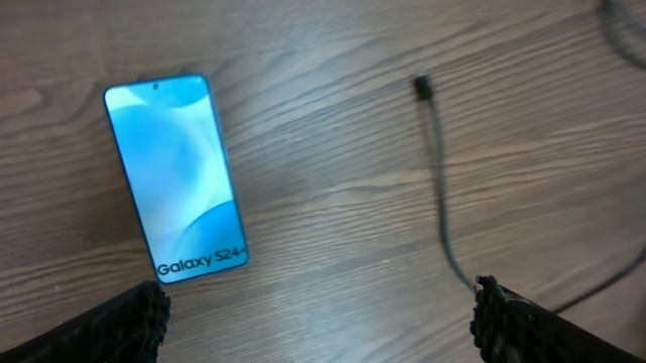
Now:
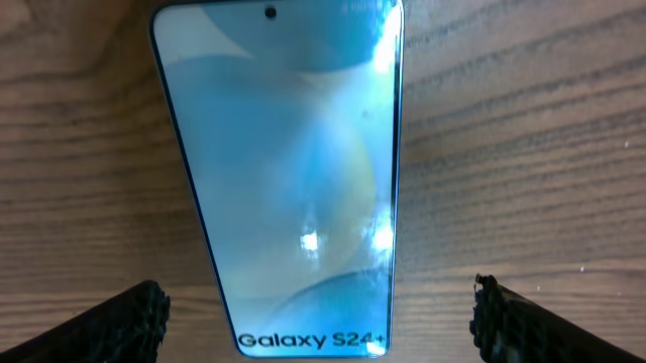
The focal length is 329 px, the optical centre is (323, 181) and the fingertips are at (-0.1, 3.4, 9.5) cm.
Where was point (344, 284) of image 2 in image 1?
[214, 214]
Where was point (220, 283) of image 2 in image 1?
[143, 231]
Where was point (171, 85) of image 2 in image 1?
[113, 122]
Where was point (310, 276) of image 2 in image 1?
[194, 213]
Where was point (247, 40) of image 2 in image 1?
[147, 98]
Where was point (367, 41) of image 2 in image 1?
[196, 93]
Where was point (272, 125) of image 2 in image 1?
[162, 130]
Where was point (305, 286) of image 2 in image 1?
[192, 220]
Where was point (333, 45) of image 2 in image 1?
[182, 96]
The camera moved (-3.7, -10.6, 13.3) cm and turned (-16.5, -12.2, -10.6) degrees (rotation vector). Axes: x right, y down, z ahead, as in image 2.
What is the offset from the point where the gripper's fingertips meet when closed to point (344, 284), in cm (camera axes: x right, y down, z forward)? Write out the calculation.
In image 1: (214, 214)
Lens distortion: small
With the camera's turn undone = (214, 214) rotated by (16.5, 12.2, 10.6) degrees = (291, 105)
Parallax in y = 105 − 284 = -179 px
Pixels from centre = 105 − 181 = -76 px
Depth = (focal length × move down − pixels from centre × move ahead) / parallax = (329 × (-10.6) − (-76) × 13.3) / (-179) = (-3487.4 − (-1010.8)) / (-179) = -2476.6 / (-179) = 13.8 cm
Right of the camera = (x − centre x) × depth / focal length = (344 − 323) × 13.8 / 329 = 0.9 cm
Down from the camera = (y − centre y) × depth / focal length = (284 − 181) × 13.8 / 329 = 4.3 cm
From the fingertips = (right, down, depth) − fingertips = (0.9, 4.3, 13.8) − (-0.1, 3.4, 9.5) = (1.0, 0.9, 4.3) cm
Would the fingertips close on that exact spot? no
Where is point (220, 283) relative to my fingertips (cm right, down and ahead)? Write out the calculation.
In image 1: (143, 231)
Lens distortion: small
With the camera's turn undone = (143, 231) rotated by (16.5, 12.2, 10.6) degrees = (227, 110)
Parallax in y = 110 − 283 = -173 px
Pixels from centre = 110 − 181 = -71 px
Depth = (focal length × move down − pixels from centre × move ahead) / parallax = (329 × (-10.6) − (-71) × 13.3) / (-173) = (-3487.4 − (-944.3)) / (-173) = -2543.1 / (-173) = 14.7 cm
Right of the camera = (x − centre x) × depth / focal length = (220 − 323) × 14.7 / 329 = -4.6 cm
Down from the camera = (y − centre y) × depth / focal length = (283 − 181) × 14.7 / 329 = 4.6 cm
From the fingertips = (right, down, depth) − fingertips = (-4.6, 4.6, 14.7) − (-0.1, 3.4, 9.5) = (-4.5, 1.2, 5.2) cm
Would the fingertips close on that exact spot? no
